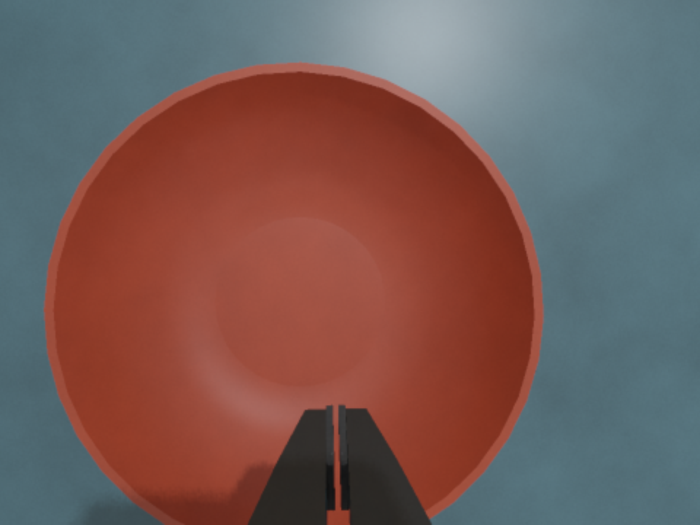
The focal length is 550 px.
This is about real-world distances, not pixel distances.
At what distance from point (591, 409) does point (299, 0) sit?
0.205 m

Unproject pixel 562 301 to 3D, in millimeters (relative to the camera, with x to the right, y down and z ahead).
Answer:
(87, 16, 229)

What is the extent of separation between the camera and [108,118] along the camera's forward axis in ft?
0.710

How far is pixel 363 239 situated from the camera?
219 mm

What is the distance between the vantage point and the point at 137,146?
178 millimetres

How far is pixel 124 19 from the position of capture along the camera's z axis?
0.216 metres

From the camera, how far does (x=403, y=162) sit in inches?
7.92

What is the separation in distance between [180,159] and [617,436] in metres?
0.207

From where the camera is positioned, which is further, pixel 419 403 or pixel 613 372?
pixel 613 372

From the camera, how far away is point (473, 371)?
201mm

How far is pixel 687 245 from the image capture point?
0.232 metres

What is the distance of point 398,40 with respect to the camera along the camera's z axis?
0.223m

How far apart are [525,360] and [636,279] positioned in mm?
81

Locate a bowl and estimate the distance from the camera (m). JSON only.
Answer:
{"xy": [290, 290], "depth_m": 0.218}

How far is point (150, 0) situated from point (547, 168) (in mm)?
174

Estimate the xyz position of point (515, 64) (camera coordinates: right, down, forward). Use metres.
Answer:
(0.067, -0.081, 0.226)
